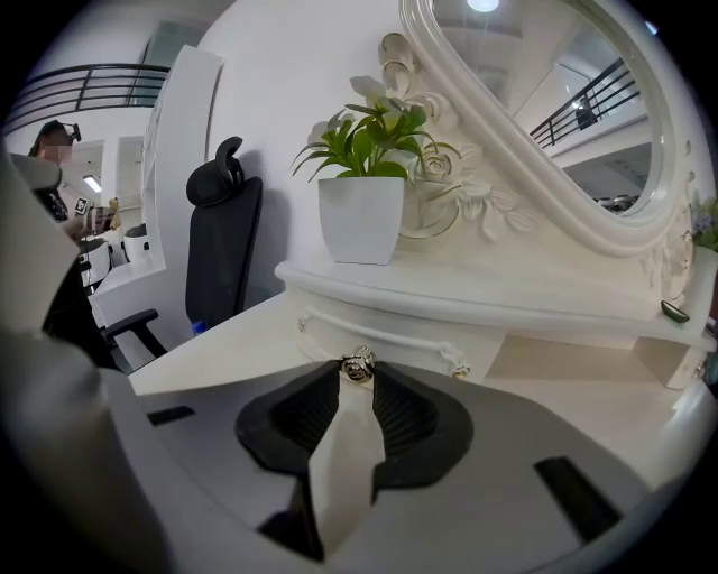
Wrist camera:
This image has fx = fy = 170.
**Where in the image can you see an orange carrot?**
No orange carrot in view, so I can't say.

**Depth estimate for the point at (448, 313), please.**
82 mm

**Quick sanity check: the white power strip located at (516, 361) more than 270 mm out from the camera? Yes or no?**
I can't answer that: there isn't a white power strip in the photo.

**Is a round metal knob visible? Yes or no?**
yes

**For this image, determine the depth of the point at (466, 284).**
108 mm

